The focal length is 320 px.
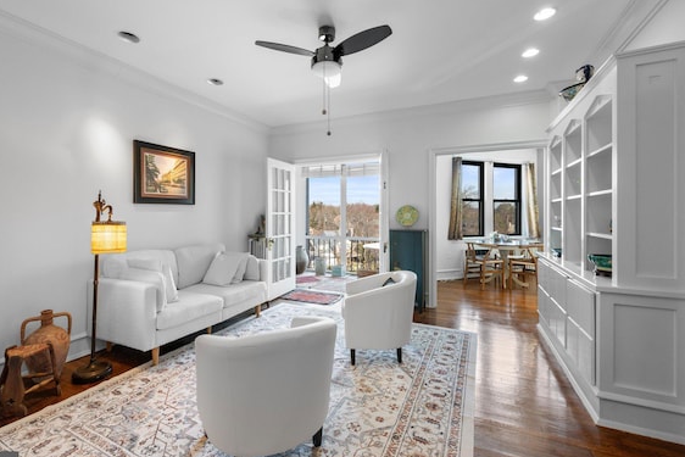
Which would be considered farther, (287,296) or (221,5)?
(287,296)

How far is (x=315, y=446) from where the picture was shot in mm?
1871

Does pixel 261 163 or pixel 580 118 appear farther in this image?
pixel 261 163

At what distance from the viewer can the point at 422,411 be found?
227cm

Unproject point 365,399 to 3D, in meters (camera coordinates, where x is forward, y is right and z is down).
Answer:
(2.38, 0.15, 1.24)

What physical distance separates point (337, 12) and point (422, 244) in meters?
3.13

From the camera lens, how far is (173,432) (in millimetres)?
1950

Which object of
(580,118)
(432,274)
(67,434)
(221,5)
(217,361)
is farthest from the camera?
(432,274)

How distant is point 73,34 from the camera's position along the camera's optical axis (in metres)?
2.59

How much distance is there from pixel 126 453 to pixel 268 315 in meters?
2.49

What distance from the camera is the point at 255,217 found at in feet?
17.6

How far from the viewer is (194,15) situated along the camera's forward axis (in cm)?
239

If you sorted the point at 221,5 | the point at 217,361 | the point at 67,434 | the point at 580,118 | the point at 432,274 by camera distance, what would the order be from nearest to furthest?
1. the point at 217,361
2. the point at 67,434
3. the point at 221,5
4. the point at 580,118
5. the point at 432,274

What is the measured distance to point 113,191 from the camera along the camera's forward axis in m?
3.17

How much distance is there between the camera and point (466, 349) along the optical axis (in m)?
3.31

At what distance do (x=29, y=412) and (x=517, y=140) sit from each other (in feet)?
18.0

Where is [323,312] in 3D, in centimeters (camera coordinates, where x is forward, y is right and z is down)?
(442, -28, 115)

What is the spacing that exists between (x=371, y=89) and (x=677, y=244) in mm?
3176

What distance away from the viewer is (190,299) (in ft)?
10.4

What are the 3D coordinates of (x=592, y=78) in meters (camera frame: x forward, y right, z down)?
(2.42, 1.83, -1.11)

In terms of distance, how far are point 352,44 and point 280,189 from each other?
3.04m

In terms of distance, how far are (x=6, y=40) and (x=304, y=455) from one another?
374 centimetres
